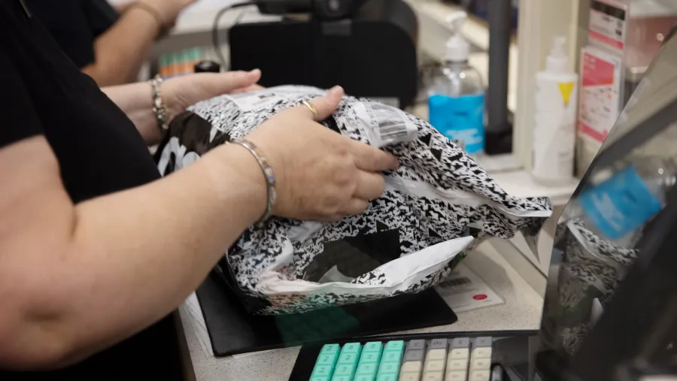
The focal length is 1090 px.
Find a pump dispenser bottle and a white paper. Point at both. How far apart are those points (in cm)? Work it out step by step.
Pump dispenser bottle: at (554, 119), depth ≈ 125.0 cm
White paper: at (466, 291), depth ≈ 116.5 cm
Difference in the image plane ≈ 21.9 cm
Depth difference = 125.0 − 116.5 = 8.5 cm
Straight-line distance = √(difference in the image plane² + depth difference²) = √(21.9² + 8.5²) = 23.5 cm
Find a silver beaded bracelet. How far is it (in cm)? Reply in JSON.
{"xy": [265, 174], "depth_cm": 99.1}
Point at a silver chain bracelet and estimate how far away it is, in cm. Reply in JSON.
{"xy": [159, 104], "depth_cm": 134.7}
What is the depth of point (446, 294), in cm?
115.6
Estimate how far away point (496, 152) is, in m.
1.43
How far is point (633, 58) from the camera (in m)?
1.18
